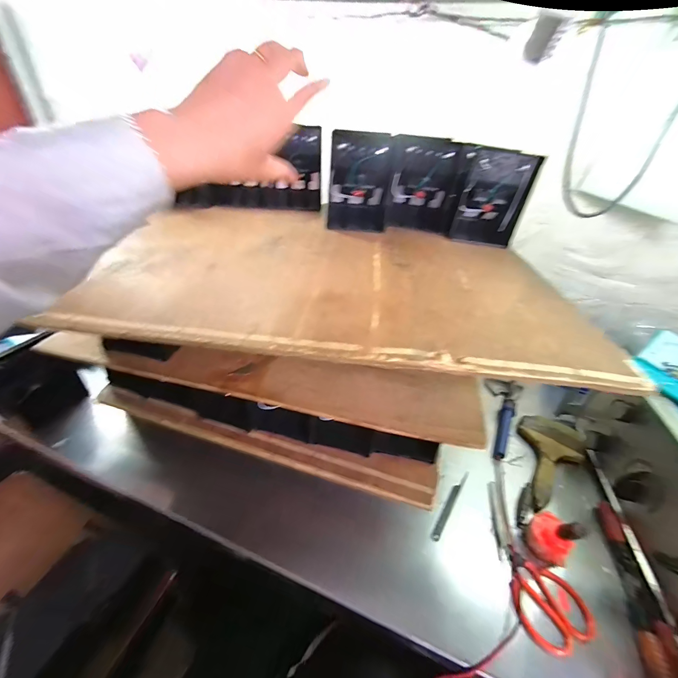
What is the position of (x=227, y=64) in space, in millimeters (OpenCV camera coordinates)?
(-88, -216, 240)

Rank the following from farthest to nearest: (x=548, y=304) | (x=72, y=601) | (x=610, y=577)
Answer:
1. (x=72, y=601)
2. (x=610, y=577)
3. (x=548, y=304)

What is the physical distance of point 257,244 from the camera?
1.383 ft

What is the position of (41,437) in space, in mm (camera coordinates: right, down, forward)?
(-498, 165, 516)

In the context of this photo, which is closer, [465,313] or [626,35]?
[465,313]

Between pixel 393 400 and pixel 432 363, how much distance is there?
161 millimetres

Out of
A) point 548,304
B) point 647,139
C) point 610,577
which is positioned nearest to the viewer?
point 548,304

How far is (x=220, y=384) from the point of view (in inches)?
15.78

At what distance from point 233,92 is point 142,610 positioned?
2.476 feet

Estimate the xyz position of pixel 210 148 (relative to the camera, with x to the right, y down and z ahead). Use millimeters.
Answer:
(-93, -138, 221)

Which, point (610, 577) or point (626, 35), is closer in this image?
point (610, 577)

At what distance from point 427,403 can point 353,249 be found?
0.232m

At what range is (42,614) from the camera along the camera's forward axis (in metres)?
0.451

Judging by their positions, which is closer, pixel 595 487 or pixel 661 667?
pixel 661 667

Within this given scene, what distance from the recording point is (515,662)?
0.484m

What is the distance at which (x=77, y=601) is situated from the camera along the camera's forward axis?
462 millimetres

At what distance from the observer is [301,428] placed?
1.677ft

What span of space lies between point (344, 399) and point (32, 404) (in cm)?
51.3

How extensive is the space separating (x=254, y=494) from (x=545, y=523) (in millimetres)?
448

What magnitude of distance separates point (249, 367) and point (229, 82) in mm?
313

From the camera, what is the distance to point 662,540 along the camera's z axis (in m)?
0.378

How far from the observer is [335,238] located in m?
0.460

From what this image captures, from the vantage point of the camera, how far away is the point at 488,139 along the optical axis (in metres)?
0.642
